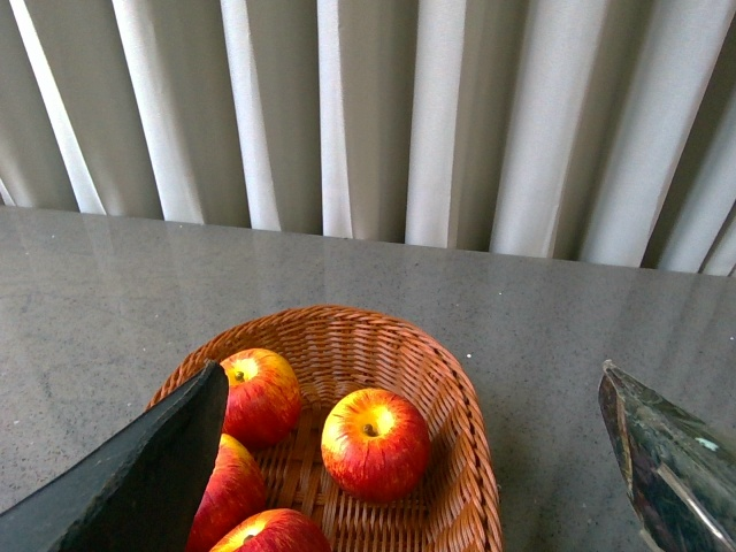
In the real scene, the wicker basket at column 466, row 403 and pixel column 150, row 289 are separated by 44.7 cm, point to point.
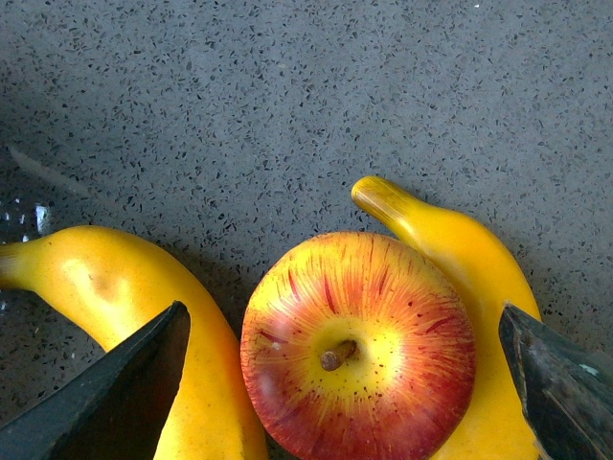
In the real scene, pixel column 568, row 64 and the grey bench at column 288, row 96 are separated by 14.9 cm, point to point.
